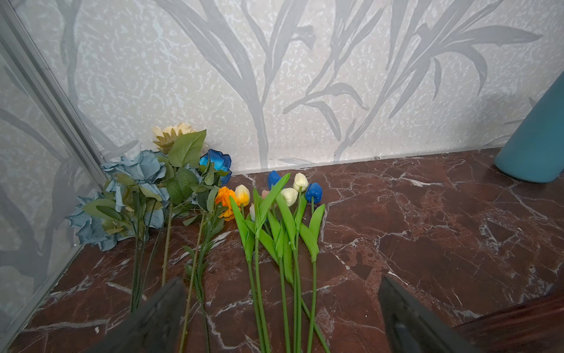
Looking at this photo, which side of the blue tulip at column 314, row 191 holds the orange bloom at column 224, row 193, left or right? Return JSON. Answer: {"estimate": "left"}
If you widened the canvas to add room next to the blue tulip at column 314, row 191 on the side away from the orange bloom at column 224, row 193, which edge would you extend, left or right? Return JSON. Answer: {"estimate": "right"}
